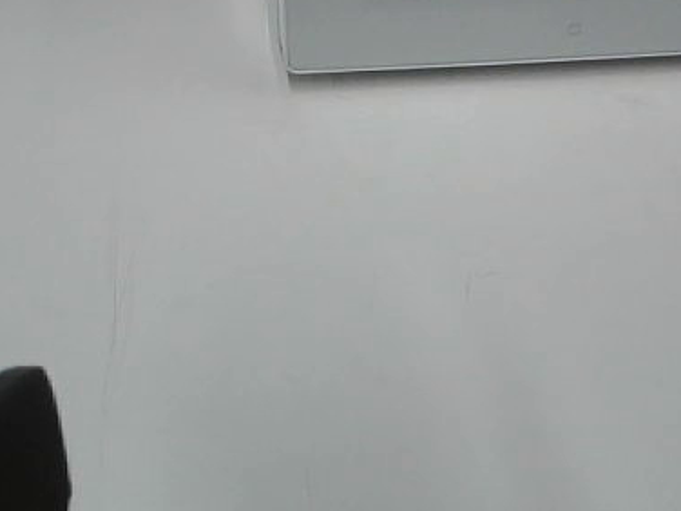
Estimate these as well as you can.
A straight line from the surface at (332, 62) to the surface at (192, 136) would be 0.09 m long.
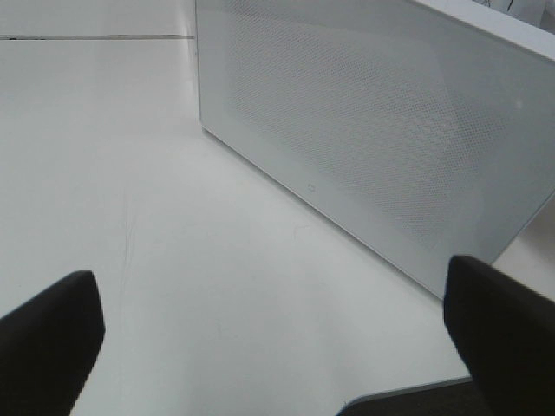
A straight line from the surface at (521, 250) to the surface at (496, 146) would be 0.23 m long.
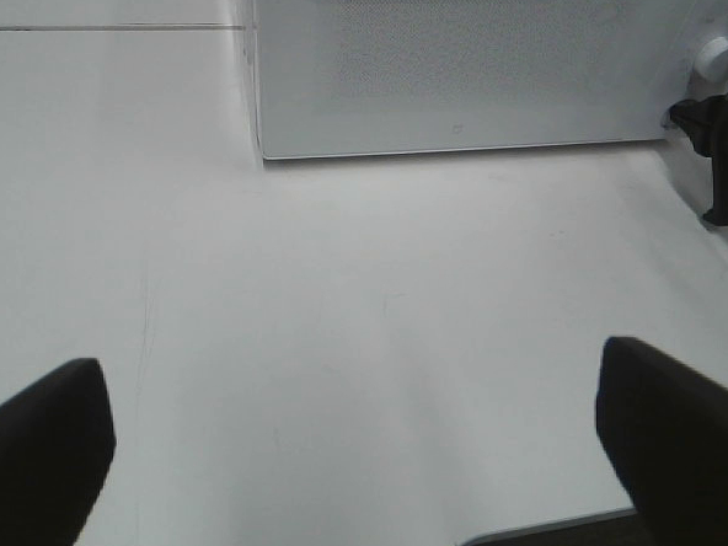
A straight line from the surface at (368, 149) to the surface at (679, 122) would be 0.28 m long.
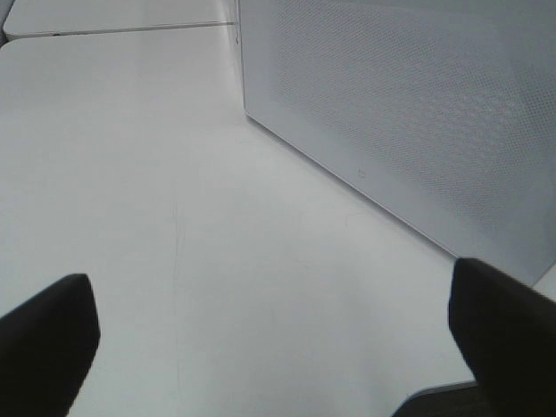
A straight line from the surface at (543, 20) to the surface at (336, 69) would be 0.17 m long.
